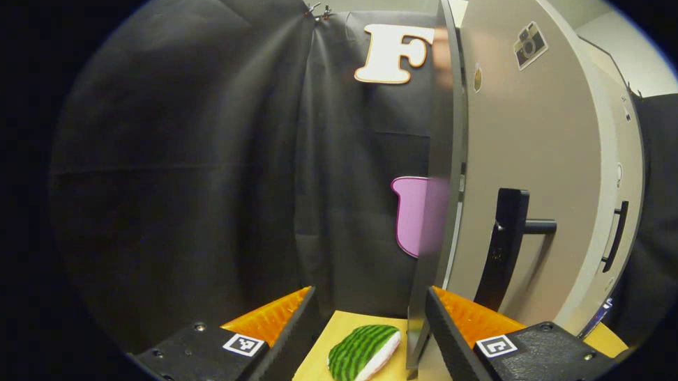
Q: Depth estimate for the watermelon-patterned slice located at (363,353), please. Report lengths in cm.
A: It's about 39.3 centimeters away.
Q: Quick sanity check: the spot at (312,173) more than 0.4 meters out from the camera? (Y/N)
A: Y
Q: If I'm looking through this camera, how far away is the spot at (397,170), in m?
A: Estimated at 0.654 meters.
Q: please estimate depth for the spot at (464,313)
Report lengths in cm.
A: The depth is 8.8 centimeters.
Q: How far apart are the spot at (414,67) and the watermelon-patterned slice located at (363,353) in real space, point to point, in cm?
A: Roughly 92.4 centimeters.
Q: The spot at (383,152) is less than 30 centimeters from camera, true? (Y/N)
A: N
